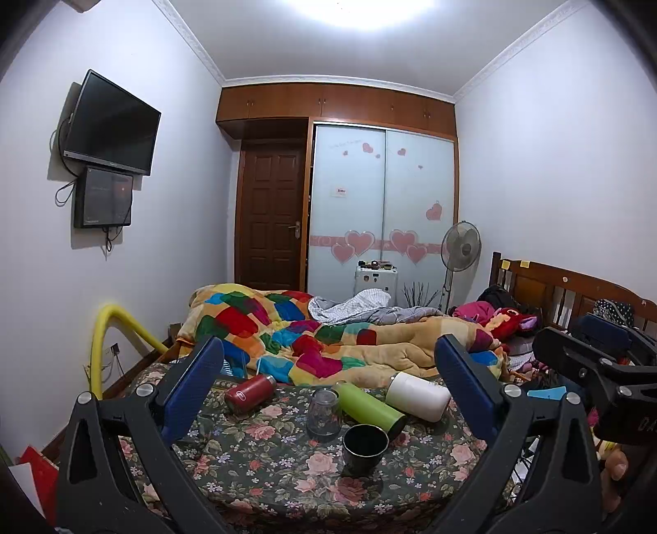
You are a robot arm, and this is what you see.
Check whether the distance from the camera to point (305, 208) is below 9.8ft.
yes
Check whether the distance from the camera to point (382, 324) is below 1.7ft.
no
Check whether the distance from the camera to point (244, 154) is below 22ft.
yes
